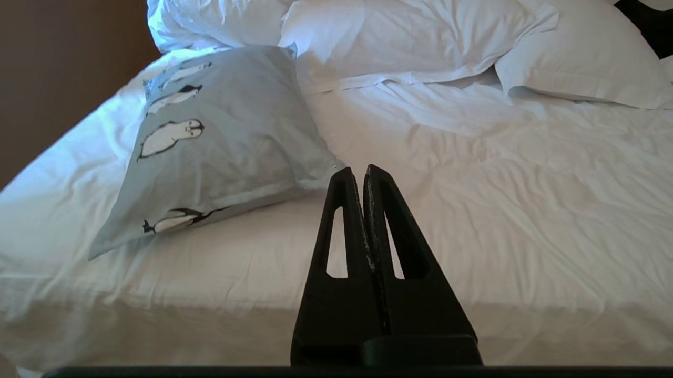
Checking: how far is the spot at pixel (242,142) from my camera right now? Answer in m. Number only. 0.496
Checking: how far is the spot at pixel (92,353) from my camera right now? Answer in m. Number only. 0.560
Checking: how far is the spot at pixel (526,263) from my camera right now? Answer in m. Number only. 0.491
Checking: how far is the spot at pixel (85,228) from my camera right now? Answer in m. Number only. 0.544
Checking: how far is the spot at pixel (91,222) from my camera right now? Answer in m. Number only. 0.550
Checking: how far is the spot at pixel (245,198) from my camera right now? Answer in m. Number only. 0.499
